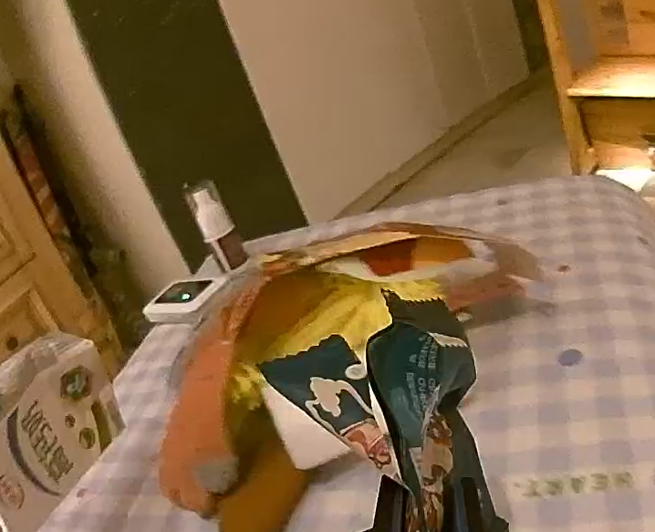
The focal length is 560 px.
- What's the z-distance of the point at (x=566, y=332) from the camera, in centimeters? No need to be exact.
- 31 centimeters
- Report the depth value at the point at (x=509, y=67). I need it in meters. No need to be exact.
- 2.27 meters
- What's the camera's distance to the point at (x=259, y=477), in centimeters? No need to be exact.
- 27 centimeters
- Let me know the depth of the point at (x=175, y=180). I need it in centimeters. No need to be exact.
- 126 centimeters
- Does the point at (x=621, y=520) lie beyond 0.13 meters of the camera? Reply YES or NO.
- YES
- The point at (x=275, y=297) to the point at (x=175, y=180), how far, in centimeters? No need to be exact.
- 104 centimeters
